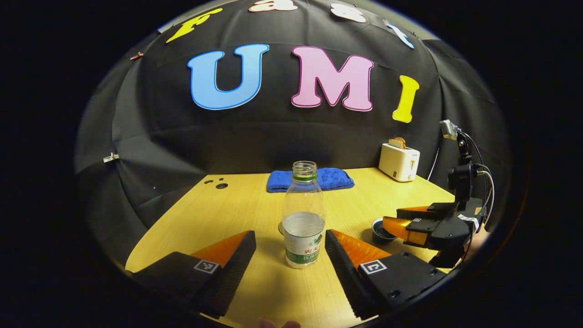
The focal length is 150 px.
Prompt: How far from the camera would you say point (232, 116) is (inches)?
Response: 19 inches

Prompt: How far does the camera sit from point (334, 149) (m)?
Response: 0.65 meters

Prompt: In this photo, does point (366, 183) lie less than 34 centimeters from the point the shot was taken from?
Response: no

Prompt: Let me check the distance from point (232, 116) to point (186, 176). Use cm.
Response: 39 centimeters

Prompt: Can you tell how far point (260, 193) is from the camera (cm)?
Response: 50 centimeters

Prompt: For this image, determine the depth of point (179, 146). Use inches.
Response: 20 inches

